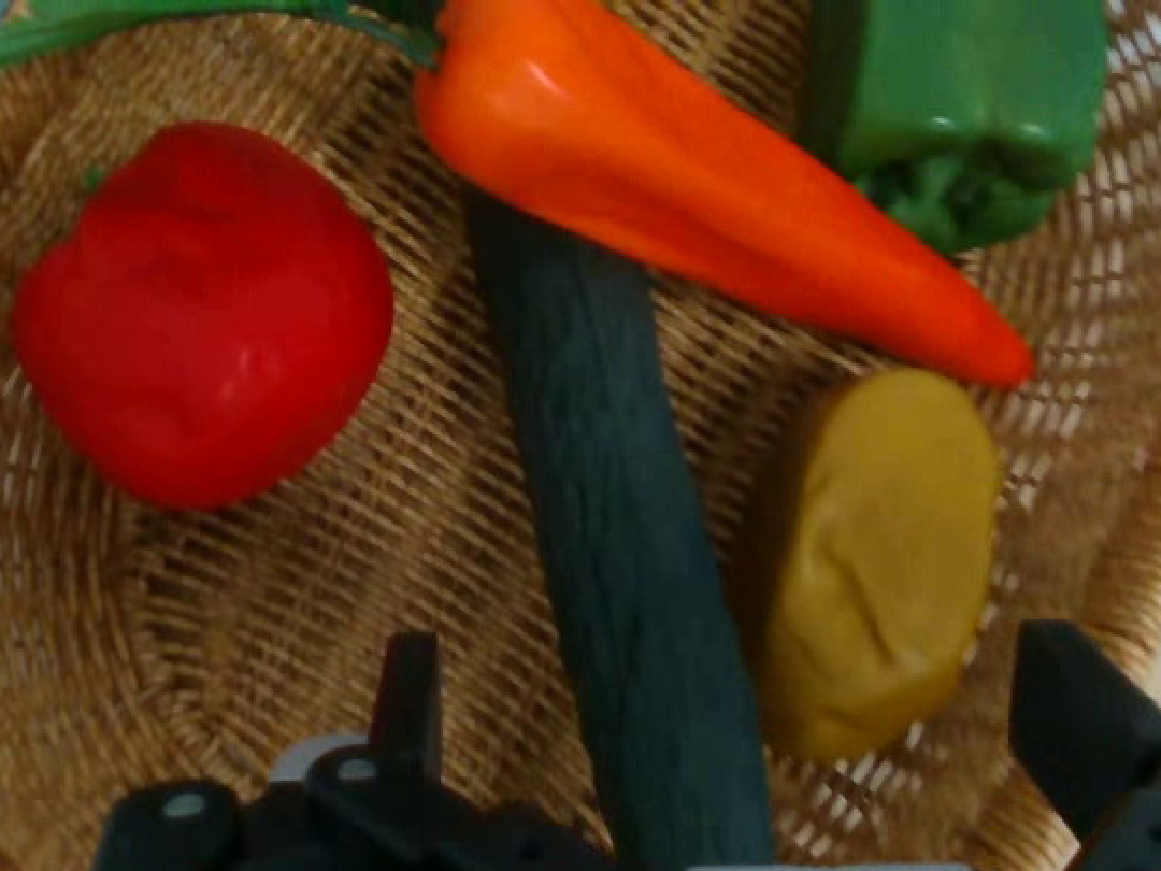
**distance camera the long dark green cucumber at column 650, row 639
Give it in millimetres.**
251 millimetres

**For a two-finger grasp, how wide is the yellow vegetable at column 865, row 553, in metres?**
0.057 metres

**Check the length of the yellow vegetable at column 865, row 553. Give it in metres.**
0.088 metres

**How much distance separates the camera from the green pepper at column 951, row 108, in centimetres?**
29.7 centimetres

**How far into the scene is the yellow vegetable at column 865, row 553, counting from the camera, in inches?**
10.9 inches

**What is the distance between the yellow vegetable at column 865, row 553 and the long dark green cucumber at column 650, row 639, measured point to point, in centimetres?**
5.6 centimetres

